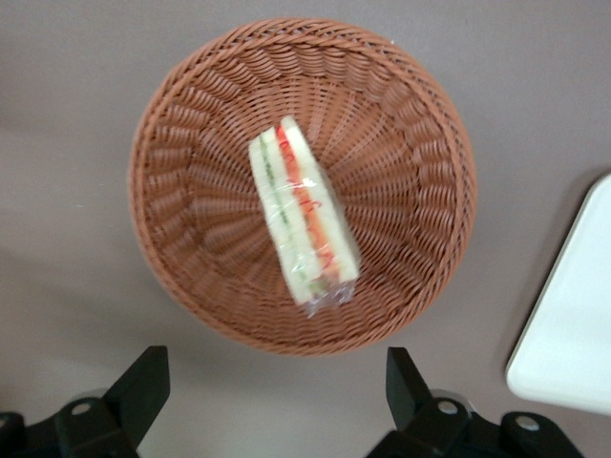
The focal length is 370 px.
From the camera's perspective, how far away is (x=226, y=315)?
0.364 meters

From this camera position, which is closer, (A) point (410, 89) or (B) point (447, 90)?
(A) point (410, 89)

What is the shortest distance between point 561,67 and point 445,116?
0.429ft

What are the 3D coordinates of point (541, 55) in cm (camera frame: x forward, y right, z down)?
(31.1, 19.8, -15.1)

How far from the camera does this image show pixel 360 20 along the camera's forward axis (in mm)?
310

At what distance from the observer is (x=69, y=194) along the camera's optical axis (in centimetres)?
37.5

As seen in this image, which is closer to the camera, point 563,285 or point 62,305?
point 563,285

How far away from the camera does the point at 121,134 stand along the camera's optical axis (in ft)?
1.153

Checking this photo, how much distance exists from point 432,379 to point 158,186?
364mm

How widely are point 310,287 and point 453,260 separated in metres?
0.141

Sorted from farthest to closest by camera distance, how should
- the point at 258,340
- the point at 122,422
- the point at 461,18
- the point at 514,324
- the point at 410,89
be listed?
the point at 514,324 > the point at 258,340 > the point at 461,18 > the point at 410,89 > the point at 122,422

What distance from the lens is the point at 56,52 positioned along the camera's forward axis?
1.081 feet

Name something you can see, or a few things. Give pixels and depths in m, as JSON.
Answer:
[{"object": "sandwich", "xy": [304, 222], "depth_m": 0.270}, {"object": "tray", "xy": [573, 325], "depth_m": 0.394}, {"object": "basket", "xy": [401, 143], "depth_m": 0.328}]

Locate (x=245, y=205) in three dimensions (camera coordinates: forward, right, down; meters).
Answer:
(0.354, -0.059, -0.027)

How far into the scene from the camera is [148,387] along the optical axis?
129mm

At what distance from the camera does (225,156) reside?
0.338 m

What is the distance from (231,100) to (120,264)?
216 mm

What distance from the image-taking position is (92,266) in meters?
0.402
